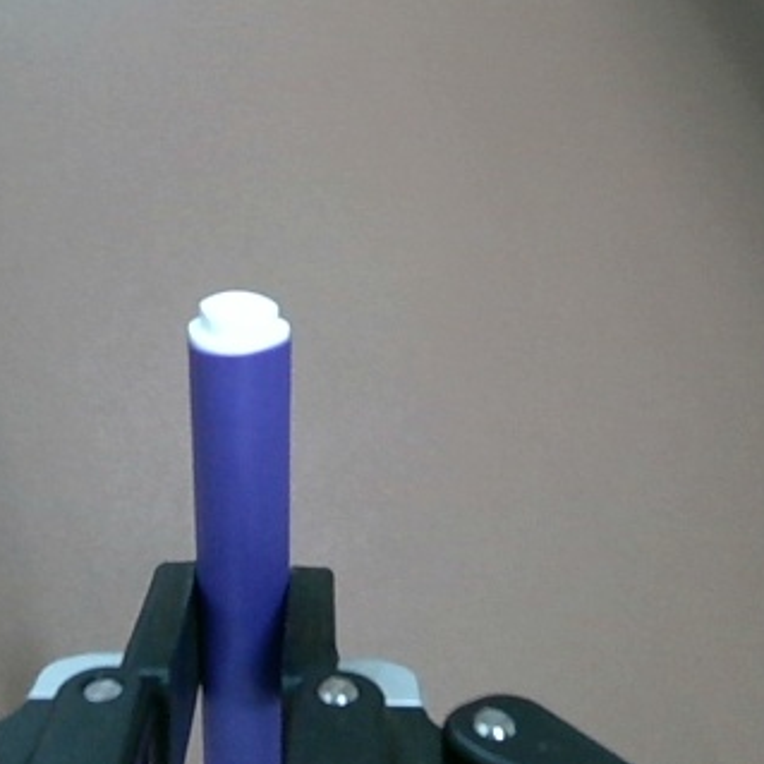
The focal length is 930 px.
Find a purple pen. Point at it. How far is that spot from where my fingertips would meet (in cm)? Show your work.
Where the fingertips would meet: pixel (241, 624), depth ~ 16.4 cm
Purple pen: pixel (240, 336), depth ~ 13.6 cm
Ahead = object depth - fingertip depth = 13.6 - 16.4 = -2.8 cm
Right of the fingertips ~ 0.2 cm
Down from the fingertips ~ -5.3 cm
Distance = sqrt(ahead**2 + right**2 + down**2) = sqrt((-2.8)**2 + 0.2**2 + (-5.3)**2) = 6.0 cm
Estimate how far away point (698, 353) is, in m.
0.40
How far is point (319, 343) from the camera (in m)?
0.37
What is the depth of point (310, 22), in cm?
44.7
